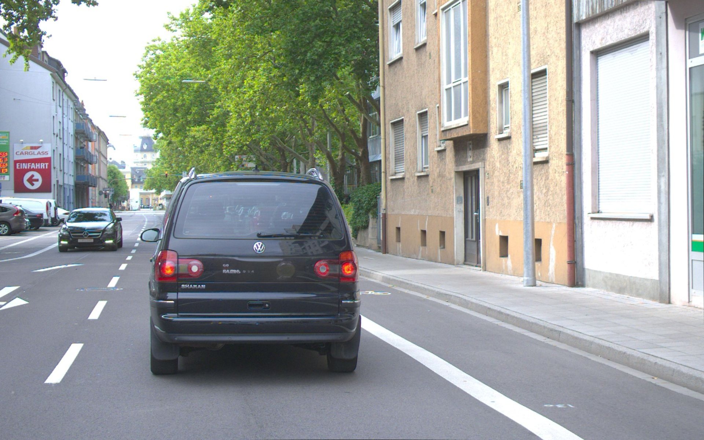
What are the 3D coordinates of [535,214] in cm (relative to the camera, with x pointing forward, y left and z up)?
(2128, -315, 2)

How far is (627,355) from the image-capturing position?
11.6m

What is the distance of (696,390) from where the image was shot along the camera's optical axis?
996cm

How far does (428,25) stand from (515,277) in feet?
31.5

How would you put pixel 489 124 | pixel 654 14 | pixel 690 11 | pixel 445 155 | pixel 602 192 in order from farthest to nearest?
pixel 445 155
pixel 489 124
pixel 602 192
pixel 654 14
pixel 690 11

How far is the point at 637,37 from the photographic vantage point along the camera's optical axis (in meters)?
16.8

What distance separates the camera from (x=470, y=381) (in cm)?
1048

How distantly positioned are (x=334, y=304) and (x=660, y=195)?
25.7 feet

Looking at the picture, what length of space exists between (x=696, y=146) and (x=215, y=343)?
7.62 m

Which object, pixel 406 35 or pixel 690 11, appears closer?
pixel 690 11

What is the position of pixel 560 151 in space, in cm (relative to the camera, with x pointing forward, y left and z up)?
(1982, -333, 101)

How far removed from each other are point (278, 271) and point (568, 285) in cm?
1056

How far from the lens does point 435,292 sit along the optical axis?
65.6 ft

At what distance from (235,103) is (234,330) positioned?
62.8m

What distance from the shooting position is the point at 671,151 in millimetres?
15613

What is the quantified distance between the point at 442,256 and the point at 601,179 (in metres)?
10.3

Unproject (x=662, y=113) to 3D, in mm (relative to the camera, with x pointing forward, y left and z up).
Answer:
(16061, -3994, 1295)

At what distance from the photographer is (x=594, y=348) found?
12.5 metres

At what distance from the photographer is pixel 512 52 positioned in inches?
882

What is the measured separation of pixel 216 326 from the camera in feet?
31.2

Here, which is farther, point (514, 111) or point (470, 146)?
point (470, 146)

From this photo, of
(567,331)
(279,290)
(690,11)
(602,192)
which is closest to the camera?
(279,290)
